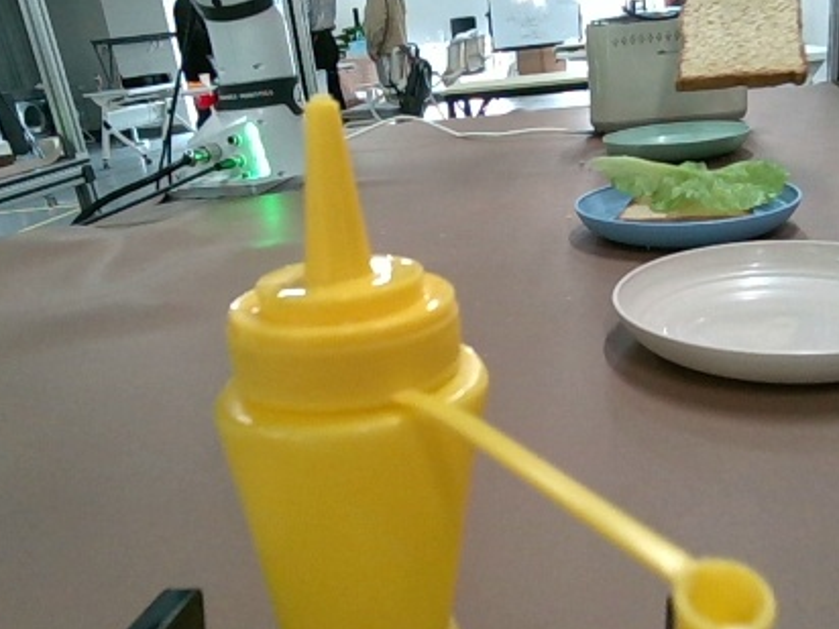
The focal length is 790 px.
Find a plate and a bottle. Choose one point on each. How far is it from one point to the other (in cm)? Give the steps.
Plate: pixel (762, 310), depth ≈ 48.6 cm
Bottle: pixel (355, 485), depth ≈ 12.8 cm
Gap in the image plane ≈ 19.1 cm
Depth gap = 48.6 - 12.8 = 35.8 cm
Total distance = sqrt(gap in the image plane^2 + depth gap^2) = sqrt(19.1^2 + 35.8^2) = 40.6 cm
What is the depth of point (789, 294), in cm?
50.6
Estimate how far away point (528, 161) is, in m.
1.107
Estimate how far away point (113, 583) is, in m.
0.303
